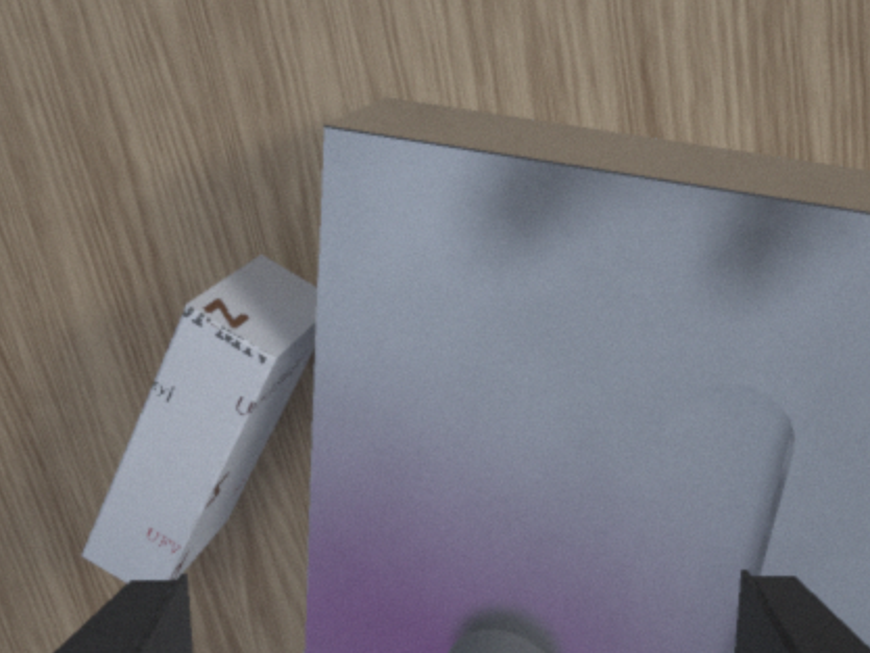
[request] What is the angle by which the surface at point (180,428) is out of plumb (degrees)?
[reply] 90
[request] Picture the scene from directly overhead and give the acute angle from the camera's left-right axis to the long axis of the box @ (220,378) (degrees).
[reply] 63
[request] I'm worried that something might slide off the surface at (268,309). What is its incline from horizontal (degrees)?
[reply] 90
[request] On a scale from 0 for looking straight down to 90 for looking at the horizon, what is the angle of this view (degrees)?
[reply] 28
